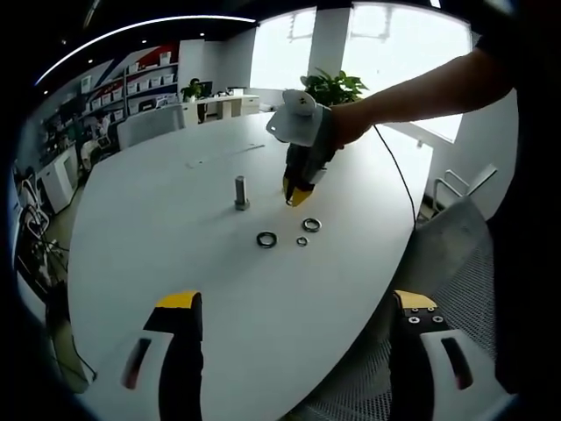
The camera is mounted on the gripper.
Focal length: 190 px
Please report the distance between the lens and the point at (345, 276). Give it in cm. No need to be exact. Roughly 26cm.
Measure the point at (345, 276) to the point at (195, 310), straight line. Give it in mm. Straight line: 231mm.
